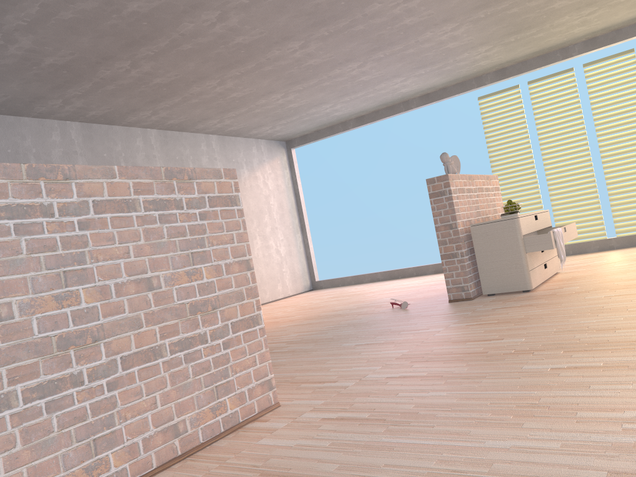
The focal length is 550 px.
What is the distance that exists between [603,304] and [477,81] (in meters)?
4.58

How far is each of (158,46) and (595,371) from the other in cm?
387

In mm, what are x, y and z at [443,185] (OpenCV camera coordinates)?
(1042, -440, 4565)

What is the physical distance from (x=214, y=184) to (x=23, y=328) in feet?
3.15

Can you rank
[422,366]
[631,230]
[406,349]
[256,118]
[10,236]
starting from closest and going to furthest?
[10,236] < [422,366] < [406,349] < [631,230] < [256,118]

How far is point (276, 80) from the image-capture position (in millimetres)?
5801

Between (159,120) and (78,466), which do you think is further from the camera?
(159,120)

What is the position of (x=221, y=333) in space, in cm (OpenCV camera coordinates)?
(-38, 38, 219)

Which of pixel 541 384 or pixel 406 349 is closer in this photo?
pixel 541 384

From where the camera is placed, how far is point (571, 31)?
5999 millimetres

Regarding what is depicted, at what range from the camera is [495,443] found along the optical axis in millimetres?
1586

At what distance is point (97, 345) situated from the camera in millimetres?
1749

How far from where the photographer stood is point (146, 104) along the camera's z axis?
5.78 m

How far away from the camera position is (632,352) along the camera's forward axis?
2224 mm

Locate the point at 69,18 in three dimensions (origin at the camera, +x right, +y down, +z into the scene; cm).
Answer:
(-167, -148, 370)

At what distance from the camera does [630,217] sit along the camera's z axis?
21.0 feet

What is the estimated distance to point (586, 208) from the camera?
6638 millimetres

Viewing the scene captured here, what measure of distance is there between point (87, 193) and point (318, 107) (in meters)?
5.67

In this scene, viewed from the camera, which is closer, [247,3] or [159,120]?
[247,3]

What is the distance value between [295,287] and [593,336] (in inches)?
245

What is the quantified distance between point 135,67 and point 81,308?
3561mm

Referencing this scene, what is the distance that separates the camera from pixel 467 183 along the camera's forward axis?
4886 mm

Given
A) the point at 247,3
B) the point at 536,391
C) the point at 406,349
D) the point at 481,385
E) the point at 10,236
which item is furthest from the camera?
the point at 247,3
